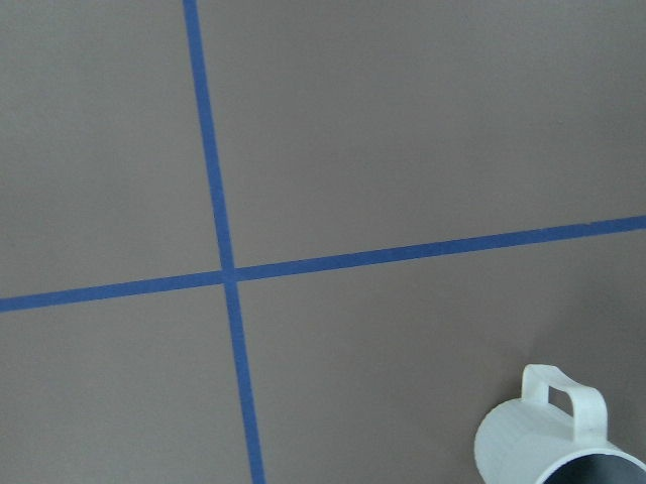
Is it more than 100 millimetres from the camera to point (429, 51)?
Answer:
yes
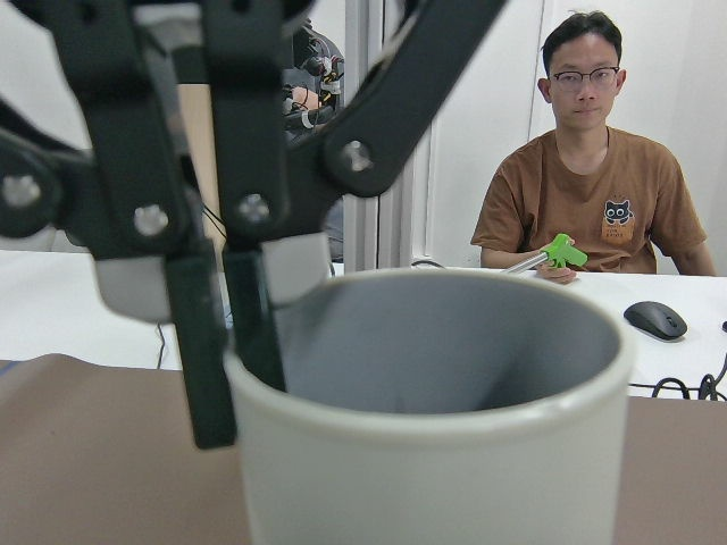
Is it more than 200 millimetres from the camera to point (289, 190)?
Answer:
no
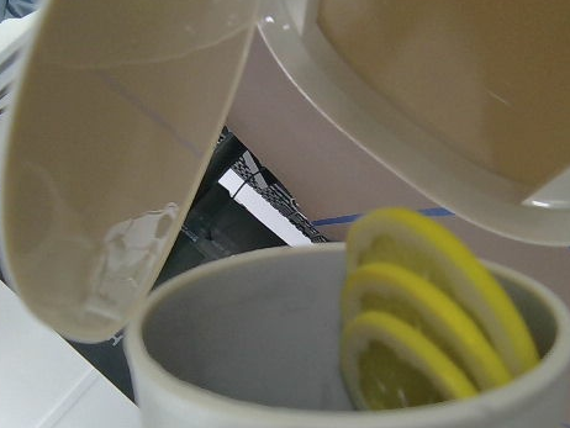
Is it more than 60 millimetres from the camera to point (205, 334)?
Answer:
yes
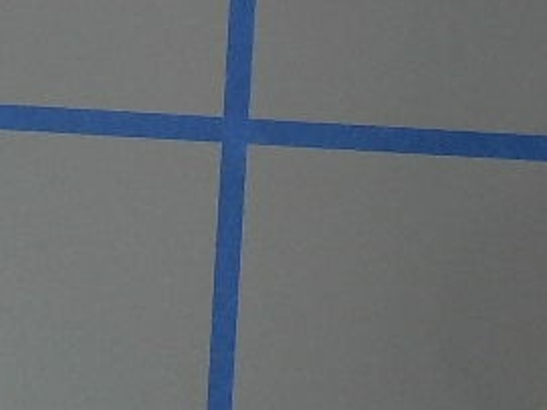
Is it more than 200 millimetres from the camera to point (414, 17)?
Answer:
yes
